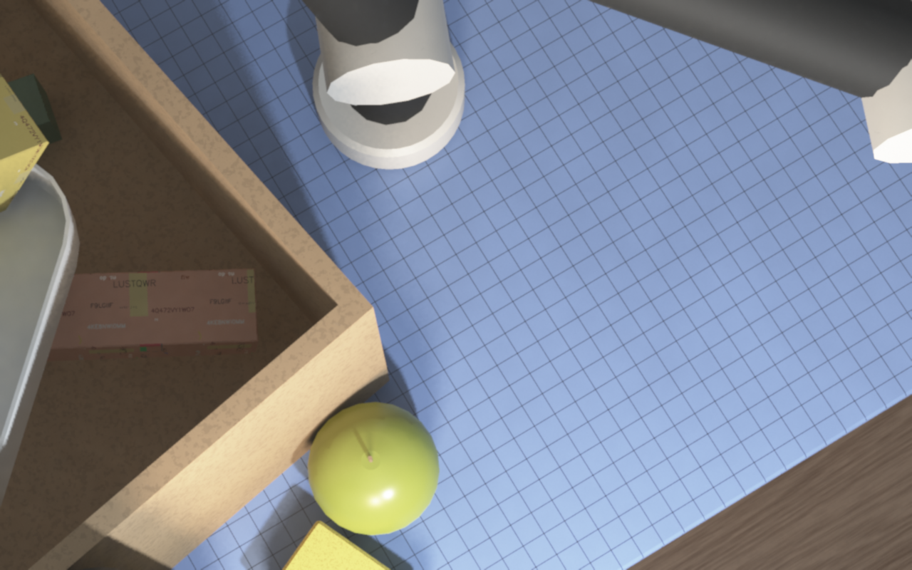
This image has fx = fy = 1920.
Camera-wise, point (810, 554) or point (458, 200), which is closer?
Should be point (458, 200).
Next, the distance between point (810, 554) and point (411, 161).
Around 777 millimeters, point to point.
In this picture, how far from the camera is point (398, 519)?
1141 millimeters from the camera.
please estimate depth for point (206, 339)
1122 millimeters or so.
How far away from the viewer does point (310, 315) sit?
Close to 1190 millimeters.
Find the distance between point (149, 350) and the camera.
It's about 1133 millimeters away.
